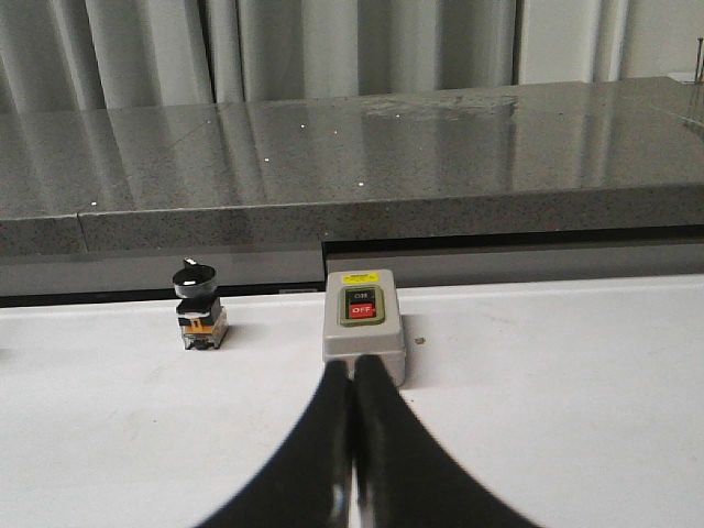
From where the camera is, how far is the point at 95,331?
499 millimetres

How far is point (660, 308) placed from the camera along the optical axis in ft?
1.573

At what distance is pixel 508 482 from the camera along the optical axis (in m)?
0.318

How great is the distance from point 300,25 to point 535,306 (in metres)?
0.799

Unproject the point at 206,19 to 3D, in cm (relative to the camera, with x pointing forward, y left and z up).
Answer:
(102.8, 26.8, 43.7)

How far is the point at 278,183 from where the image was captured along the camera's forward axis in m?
0.562

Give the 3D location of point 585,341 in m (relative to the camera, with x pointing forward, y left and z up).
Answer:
(0.440, -0.191, -0.073)

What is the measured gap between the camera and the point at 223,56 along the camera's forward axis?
1033mm

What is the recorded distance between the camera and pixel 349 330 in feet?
1.262

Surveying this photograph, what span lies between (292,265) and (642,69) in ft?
2.849

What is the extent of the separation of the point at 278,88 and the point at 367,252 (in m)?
0.669

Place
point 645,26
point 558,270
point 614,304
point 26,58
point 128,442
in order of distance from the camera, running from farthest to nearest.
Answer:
point 26,58
point 645,26
point 558,270
point 614,304
point 128,442

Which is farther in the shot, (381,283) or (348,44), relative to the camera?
(348,44)

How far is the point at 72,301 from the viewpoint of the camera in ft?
1.814

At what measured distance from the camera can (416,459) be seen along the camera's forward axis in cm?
7.5

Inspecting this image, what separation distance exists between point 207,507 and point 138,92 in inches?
38.10

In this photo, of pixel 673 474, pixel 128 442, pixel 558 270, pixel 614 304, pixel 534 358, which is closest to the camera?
pixel 673 474

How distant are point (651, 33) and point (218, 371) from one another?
3.315 feet

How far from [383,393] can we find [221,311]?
39.0 centimetres

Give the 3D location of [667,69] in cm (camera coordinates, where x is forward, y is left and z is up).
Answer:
(103.5, -60.3, 34.4)

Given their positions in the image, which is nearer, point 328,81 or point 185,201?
point 185,201

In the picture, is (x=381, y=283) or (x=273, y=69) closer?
(x=381, y=283)

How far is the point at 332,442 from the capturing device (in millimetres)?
79
